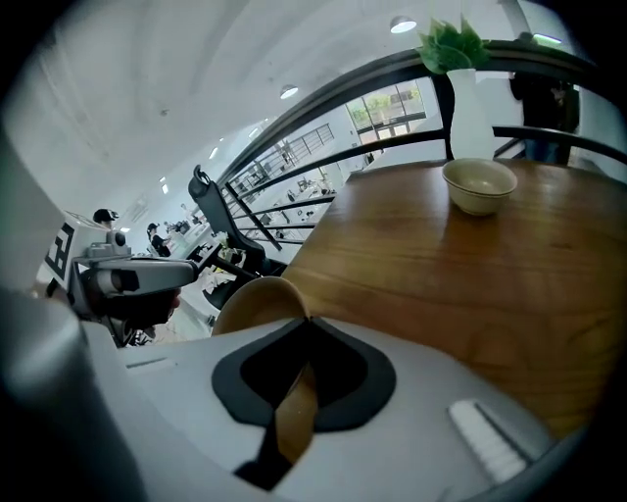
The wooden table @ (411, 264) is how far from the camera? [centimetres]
17.1
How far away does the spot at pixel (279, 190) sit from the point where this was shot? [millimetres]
5160
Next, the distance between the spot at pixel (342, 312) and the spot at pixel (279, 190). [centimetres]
549.2
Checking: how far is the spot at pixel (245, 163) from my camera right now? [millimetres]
792
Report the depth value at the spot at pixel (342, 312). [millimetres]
178
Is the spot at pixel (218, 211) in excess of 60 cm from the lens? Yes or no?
Yes.
